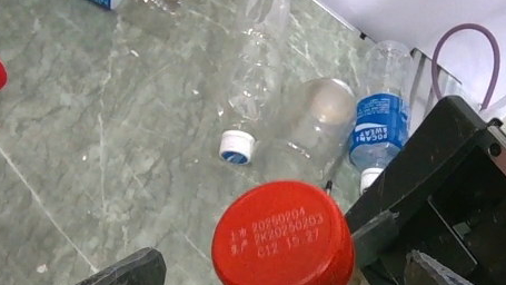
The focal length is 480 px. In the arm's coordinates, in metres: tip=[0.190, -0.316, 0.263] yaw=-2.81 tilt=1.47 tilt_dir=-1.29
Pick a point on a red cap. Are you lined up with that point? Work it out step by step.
Red cap: pixel (281, 242)
Going straight down, the gripper lands at: (282, 259)
Gap right in the picture: about -0.008 m
Gap up in the picture: about -0.004 m
Picture right, in the arm's axes = (cos(yaw), sin(yaw)) = (cos(-2.81), sin(-2.81)) = (-0.946, -0.326)
Picture up, in the arm's axes = (-sin(yaw), cos(yaw)) = (0.326, -0.946)
Move = gap right * picture right + gap up * picture up = -0.008 * (-0.946, -0.326) + (-0.004) * (0.326, -0.946) = (0.006, 0.006) m
Target = tip + move = (0.190, -0.316) + (0.006, 0.006) = (0.196, -0.310) m
Length of the move = sqrt(0.006^2 + 0.006^2) = 0.008 m
Lined up (within 0.02 m)? 0.008 < 0.02, so yes
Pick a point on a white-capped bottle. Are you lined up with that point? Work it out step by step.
White-capped bottle: pixel (380, 133)
Going straight down, the gripper lands at: (282, 259)
Gap right in the picture: about 0.199 m
Gap up in the picture: about 0.277 m
Picture right, in the arm's axes = (cos(yaw), sin(yaw)) = (cos(-2.81), sin(-2.81)) = (-0.946, -0.326)
Picture up, in the arm's axes = (-sin(yaw), cos(yaw)) = (0.326, -0.946)
Move = gap right * picture right + gap up * picture up = 0.199 * (-0.946, -0.326) + 0.277 * (0.326, -0.946) = (-0.098, -0.327) m
Target = tip + move = (0.190, -0.316) + (-0.098, -0.327) = (0.092, -0.643) m
Length of the move = sqrt((-0.098)^2 + (-0.327)^2) = 0.341 m
Lined up (within 0.02 m)? 0.341 >= 0.02, so no
